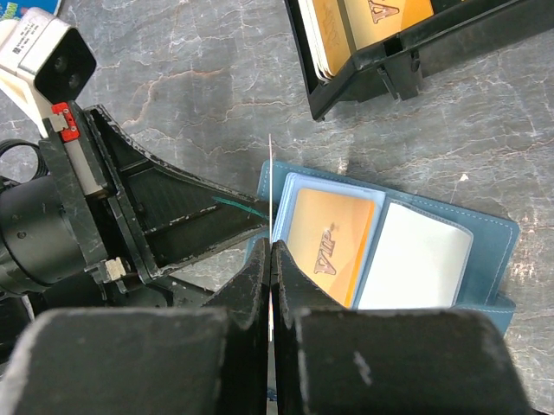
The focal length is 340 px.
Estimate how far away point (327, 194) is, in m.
0.222
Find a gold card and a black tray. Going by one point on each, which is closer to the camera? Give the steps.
Gold card: pixel (331, 222), depth ~ 22.5 cm
Black tray: pixel (377, 73), depth ~ 15.8 cm
Compare the depths: 15.8 < 22.5
Closer: black tray
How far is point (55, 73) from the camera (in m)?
0.191
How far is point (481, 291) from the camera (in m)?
0.201
